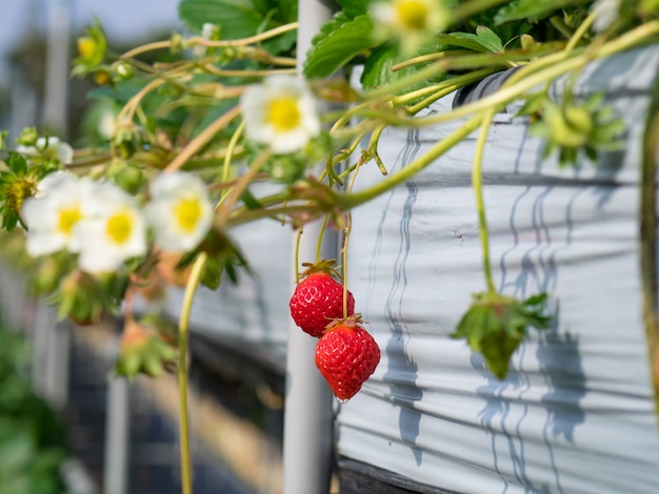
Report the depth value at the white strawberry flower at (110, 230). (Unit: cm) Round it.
48cm
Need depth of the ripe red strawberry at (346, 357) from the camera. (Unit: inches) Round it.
25in
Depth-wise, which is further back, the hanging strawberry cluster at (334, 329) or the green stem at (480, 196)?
the hanging strawberry cluster
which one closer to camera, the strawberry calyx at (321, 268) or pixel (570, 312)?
pixel (570, 312)
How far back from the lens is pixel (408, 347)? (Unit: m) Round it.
0.67m
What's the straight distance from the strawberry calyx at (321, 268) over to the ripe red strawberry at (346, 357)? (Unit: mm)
62mm
